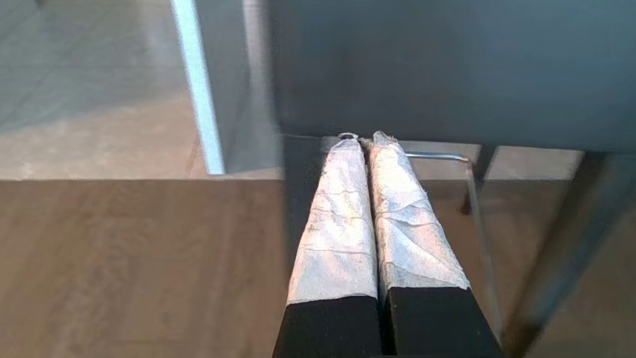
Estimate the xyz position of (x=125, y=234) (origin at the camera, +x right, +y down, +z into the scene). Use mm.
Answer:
(-440, 128, 989)

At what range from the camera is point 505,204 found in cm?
107.2

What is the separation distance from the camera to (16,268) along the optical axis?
3.010 ft

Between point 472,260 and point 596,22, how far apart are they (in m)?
0.720

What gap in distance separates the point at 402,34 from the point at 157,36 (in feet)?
5.382

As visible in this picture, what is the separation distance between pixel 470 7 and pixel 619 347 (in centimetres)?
81.2

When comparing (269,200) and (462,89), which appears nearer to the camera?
(462,89)

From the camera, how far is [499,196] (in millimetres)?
1091

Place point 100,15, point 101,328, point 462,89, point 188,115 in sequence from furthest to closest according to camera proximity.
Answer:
point 100,15 → point 188,115 → point 101,328 → point 462,89

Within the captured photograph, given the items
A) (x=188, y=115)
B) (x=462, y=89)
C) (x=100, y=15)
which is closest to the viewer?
(x=462, y=89)

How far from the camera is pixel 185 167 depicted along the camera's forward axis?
1.158 m

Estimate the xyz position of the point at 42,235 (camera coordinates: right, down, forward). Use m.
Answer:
(-0.628, 0.130, 0.983)

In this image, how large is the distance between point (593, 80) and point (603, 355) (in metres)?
0.686

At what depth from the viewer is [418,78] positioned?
35.5cm

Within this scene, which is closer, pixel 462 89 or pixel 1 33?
pixel 462 89

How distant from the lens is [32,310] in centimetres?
84.9

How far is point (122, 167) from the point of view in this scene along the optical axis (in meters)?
1.153

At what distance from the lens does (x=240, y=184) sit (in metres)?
1.114

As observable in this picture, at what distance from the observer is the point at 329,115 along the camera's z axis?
0.390m

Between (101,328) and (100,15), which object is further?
(100,15)

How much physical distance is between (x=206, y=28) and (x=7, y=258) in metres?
0.660

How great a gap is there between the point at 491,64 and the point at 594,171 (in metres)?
0.189

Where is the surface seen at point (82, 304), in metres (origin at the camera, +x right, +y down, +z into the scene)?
(-0.470, 0.252, 0.859)
